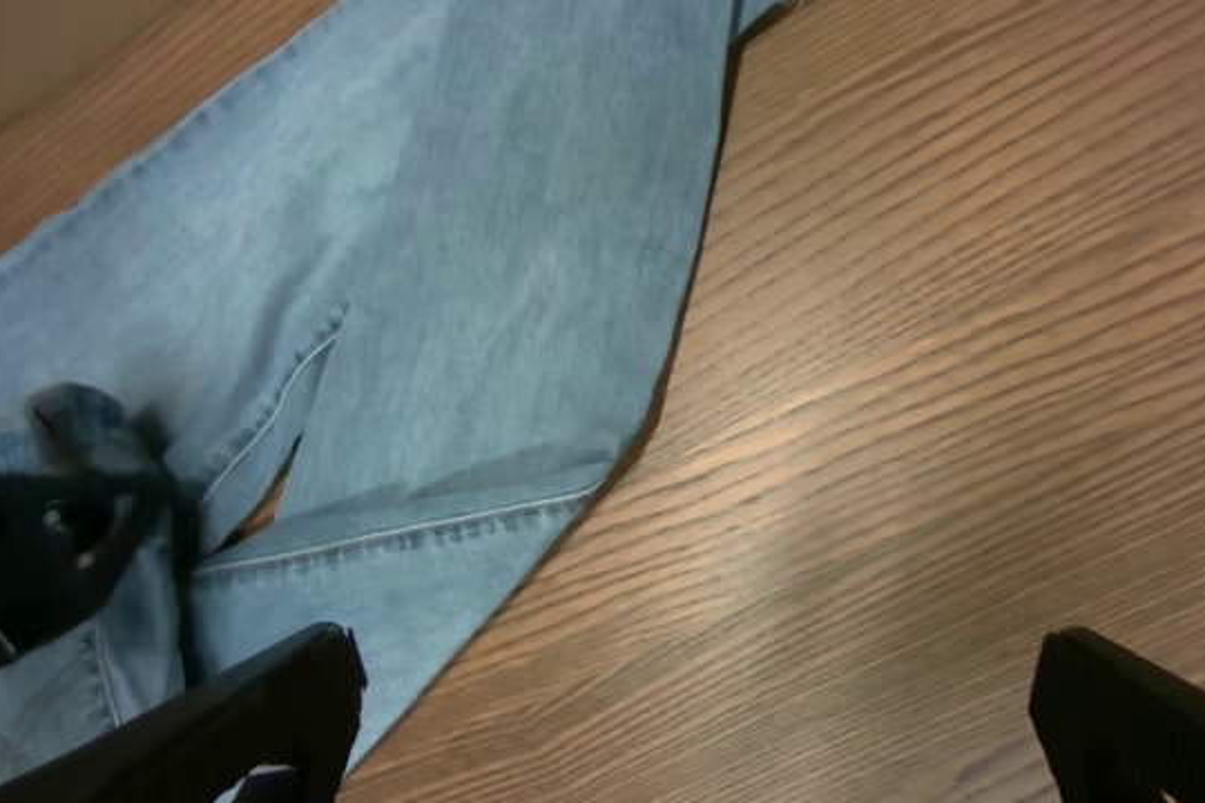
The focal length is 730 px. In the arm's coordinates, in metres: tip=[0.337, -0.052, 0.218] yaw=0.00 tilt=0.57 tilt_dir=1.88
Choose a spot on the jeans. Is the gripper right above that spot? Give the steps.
Jeans: pixel (362, 282)
Going straight down, the gripper lands at: (795, 534)
Gap right in the image ≈ -0.226 m
Gap up in the image ≈ 0.125 m
Image right, in the arm's axes = (cos(yaw), sin(yaw)) = (cos(0.00), sin(0.00)) = (1.000, 0.000)
Image up, in the arm's axes = (-sin(yaw), cos(yaw)) = (0.000, 1.000)
Move = gap right × image right + gap up × image up = -0.226 × (1.000, 0.000) + 0.125 × (0.000, 1.000) = (-0.226, 0.125) m
Goal = tip + move = (0.337, -0.052) + (-0.226, 0.125) = (0.111, 0.073) m
Distance to move = √((-0.226)² + 0.125²) = 0.258 m
Lined up (within 0.02 m)? 0.258 ≥ 0.02, so no
